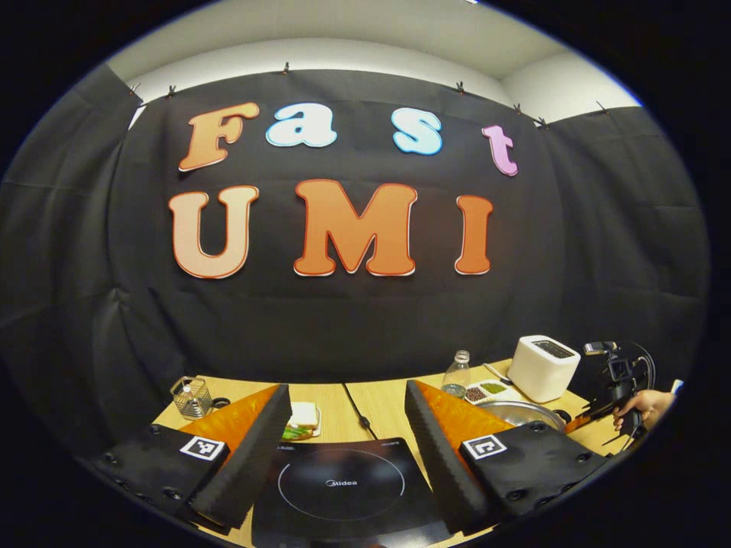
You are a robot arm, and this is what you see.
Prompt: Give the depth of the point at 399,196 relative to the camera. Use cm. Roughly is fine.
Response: That's 69 centimeters.

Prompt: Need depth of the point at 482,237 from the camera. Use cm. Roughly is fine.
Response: 75 centimeters.

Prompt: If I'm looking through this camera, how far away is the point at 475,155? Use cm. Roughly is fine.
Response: 72 centimeters from the camera.

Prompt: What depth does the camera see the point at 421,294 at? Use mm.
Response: Looks like 750 millimeters.

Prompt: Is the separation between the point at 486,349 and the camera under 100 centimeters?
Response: Yes.

